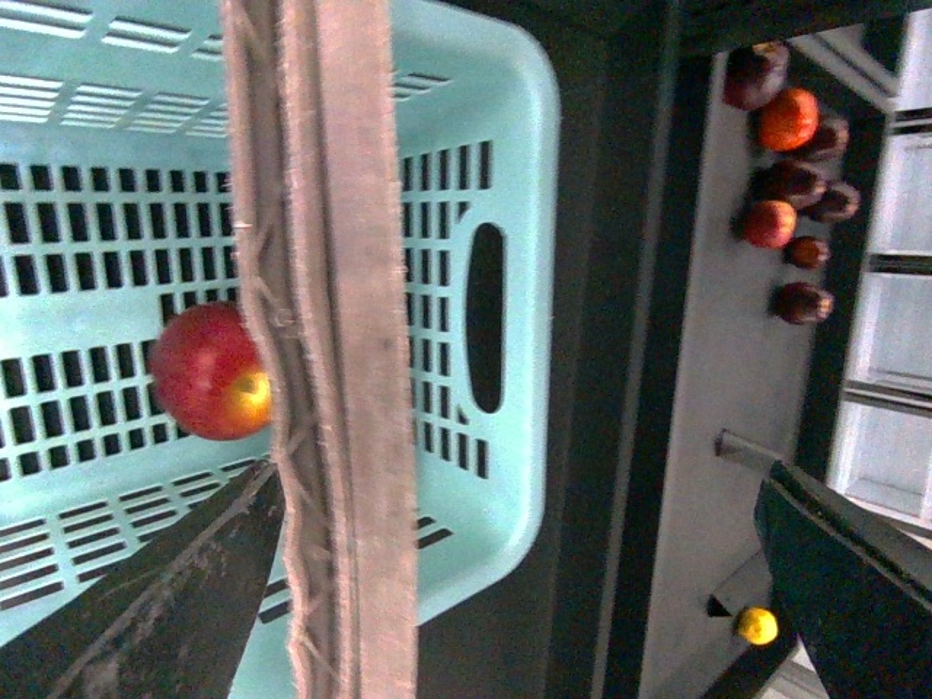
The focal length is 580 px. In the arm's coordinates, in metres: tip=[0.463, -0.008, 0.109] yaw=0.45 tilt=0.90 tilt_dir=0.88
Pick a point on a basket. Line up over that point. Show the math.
Basket: pixel (118, 226)
Where the gripper would land: (22, 307)
Offset right in the picture ~ 0.047 m
Offset up in the picture ~ 0.044 m
Picture right, in the arm's axes = (cos(yaw), sin(yaw)) = (cos(0.45), sin(0.45)) = (0.900, 0.435)
Picture up, in the arm's axes = (-sin(yaw), cos(yaw)) = (-0.435, 0.900)
Move = offset right * picture right + offset up * picture up = 0.047 * (0.900, 0.435) + 0.044 * (-0.435, 0.900) = (0.023, 0.060) m
New position = tip + move = (0.463, -0.008) + (0.023, 0.060) = (0.486, 0.052) m
Length of the move = sqrt(0.023**2 + 0.060**2) = 0.064 m
Lined up already (within 0.02 m)? 0.064 >= 0.02, so no
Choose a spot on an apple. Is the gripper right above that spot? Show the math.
Apple: pixel (211, 382)
Where the gripper would land: (22, 307)
Offset right in the picture ~ 0.060 m
Offset up in the picture ~ -0.037 m
Picture right, in the arm's axes = (cos(yaw), sin(yaw)) = (cos(0.45), sin(0.45)) = (0.900, 0.435)
Picture up, in the arm's axes = (-sin(yaw), cos(yaw)) = (-0.435, 0.900)
Move = offset right * picture right + offset up * picture up = 0.060 * (0.900, 0.435) + (-0.037) * (-0.435, 0.900) = (0.070, -0.007) m
New position = tip + move = (0.463, -0.008) + (0.070, -0.007) = (0.533, -0.015) m
Length of the move = sqrt(0.070**2 + (-0.007)**2) = 0.070 m
Lined up (within 0.02 m)? 0.070 >= 0.02, so no
